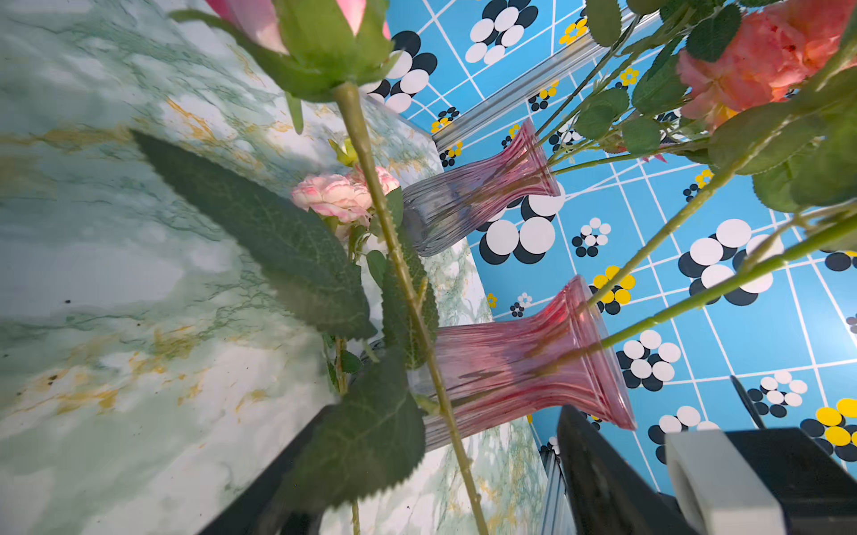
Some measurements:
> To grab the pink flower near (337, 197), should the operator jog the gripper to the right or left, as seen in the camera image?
left
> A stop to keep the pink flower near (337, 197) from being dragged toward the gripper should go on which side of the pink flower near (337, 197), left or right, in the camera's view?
right
